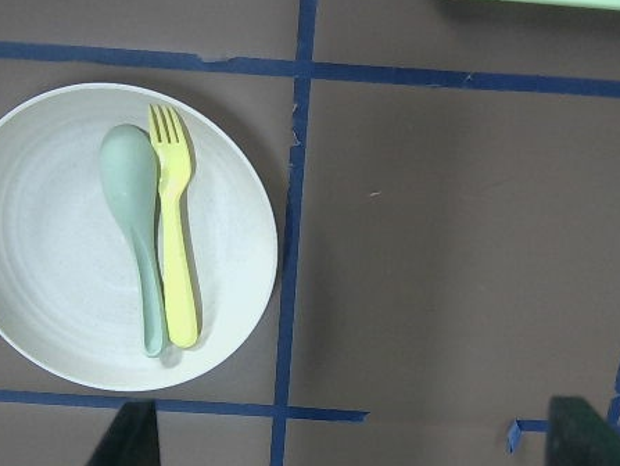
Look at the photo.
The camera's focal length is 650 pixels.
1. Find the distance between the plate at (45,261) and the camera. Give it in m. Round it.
0.43 meters.
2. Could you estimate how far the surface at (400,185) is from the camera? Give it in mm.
414 millimeters.
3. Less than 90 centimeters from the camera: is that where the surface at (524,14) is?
Yes.
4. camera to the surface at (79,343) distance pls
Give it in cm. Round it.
43 centimeters.
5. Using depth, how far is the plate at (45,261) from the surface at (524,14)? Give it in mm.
336 millimeters.
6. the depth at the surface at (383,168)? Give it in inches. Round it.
16 inches.
